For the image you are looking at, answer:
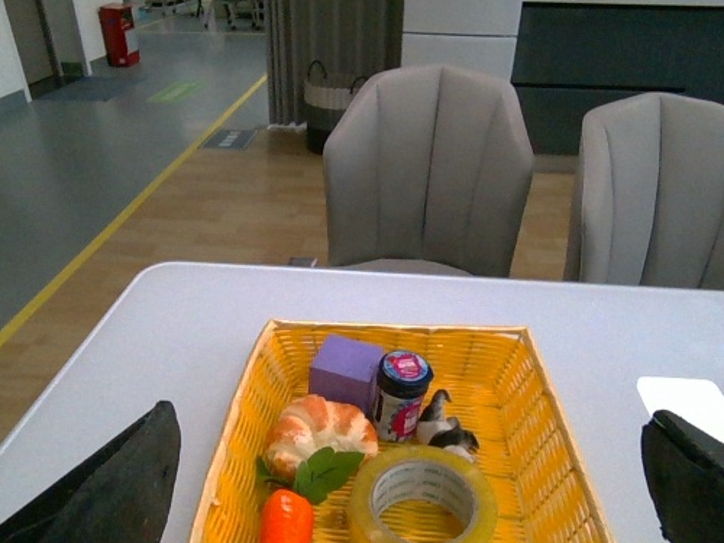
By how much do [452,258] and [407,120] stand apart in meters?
0.30

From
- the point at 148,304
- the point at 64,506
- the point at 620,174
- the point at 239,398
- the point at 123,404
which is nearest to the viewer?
the point at 64,506

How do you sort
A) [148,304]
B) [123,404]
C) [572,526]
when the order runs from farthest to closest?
[148,304] → [123,404] → [572,526]

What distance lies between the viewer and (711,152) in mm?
1022

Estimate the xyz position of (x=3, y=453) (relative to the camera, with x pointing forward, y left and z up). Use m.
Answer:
(0.536, 0.345, -0.175)

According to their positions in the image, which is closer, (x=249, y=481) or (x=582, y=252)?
(x=249, y=481)

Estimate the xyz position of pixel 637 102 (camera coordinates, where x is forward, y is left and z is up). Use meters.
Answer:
(1.029, -0.482, 0.295)

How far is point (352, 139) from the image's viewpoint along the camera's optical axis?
111.8cm

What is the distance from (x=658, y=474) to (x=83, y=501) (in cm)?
8.9

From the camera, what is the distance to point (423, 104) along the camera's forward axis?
1.13 m

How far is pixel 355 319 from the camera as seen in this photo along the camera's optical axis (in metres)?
0.75

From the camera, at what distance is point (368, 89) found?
1.12 metres

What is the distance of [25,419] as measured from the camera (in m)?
0.58

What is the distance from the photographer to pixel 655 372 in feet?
2.17

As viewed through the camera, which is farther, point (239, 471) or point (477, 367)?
point (477, 367)

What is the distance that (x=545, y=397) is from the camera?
1.705 feet

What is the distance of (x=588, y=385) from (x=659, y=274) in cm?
56.6

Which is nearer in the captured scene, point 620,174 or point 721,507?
point 721,507

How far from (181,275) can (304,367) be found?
1.107 ft

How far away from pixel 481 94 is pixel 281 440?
81.9 cm

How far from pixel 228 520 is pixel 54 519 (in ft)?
1.25

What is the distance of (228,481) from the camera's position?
43.1 cm

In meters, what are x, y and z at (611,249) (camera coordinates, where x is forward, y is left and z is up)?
(1.062, -0.456, 0.039)
